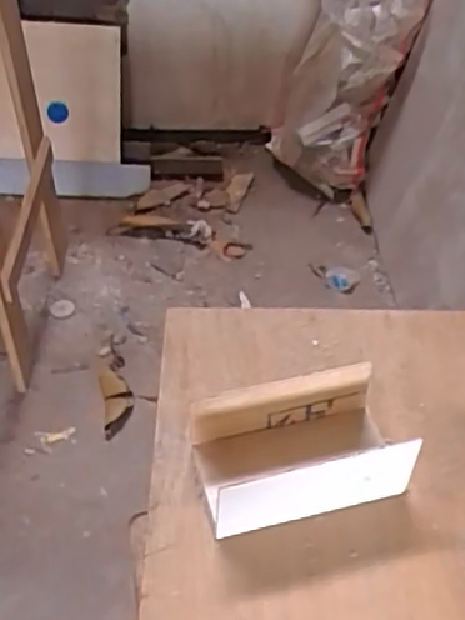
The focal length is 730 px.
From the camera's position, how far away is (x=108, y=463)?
1.449 metres

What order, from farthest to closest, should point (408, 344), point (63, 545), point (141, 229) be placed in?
1. point (141, 229)
2. point (63, 545)
3. point (408, 344)

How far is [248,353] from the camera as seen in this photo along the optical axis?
2.102ft

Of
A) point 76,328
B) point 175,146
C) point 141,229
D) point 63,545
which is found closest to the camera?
point 63,545

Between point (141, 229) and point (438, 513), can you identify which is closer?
point (438, 513)

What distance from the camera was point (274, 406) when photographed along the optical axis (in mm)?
552

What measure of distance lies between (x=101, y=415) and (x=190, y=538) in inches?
40.79

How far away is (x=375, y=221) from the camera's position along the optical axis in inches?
76.93

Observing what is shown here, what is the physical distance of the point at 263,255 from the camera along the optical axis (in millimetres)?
1930

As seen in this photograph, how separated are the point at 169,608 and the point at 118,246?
1463mm

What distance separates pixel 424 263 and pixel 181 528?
4.105 feet

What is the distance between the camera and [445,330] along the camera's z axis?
652 mm

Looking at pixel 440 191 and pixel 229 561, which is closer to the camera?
pixel 229 561

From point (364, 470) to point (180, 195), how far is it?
1.612m

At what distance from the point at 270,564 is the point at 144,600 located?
0.286ft

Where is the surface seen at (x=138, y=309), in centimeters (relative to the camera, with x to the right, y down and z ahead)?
(-22.2, -0.2, 174.8)

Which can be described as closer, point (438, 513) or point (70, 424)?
point (438, 513)

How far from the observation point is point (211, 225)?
6.574 ft

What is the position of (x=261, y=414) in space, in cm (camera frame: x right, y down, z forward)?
(2.3, 7.9, 55.6)

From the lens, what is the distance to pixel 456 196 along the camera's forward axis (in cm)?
155.3

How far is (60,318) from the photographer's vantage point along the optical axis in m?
1.713

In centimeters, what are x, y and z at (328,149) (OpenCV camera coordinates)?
(26.2, -43.9, 197.9)

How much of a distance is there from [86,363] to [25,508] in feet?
1.184
